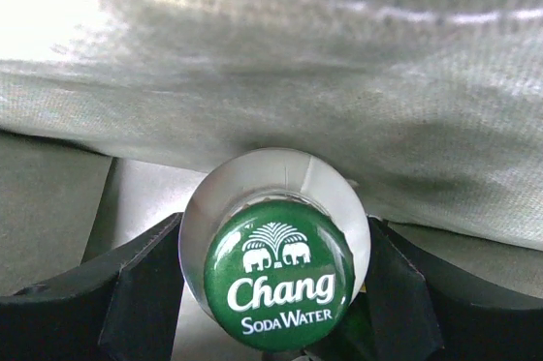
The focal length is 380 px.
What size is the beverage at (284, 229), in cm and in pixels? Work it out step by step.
Real size ≈ 5.4 cm
Opposite edges: (222, 325), (327, 164)
Apparent size = √((327 - 222)² + (325 - 164)²) = 192 px
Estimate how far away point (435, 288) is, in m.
0.07
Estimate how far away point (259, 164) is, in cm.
11.2
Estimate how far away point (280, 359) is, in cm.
24.3
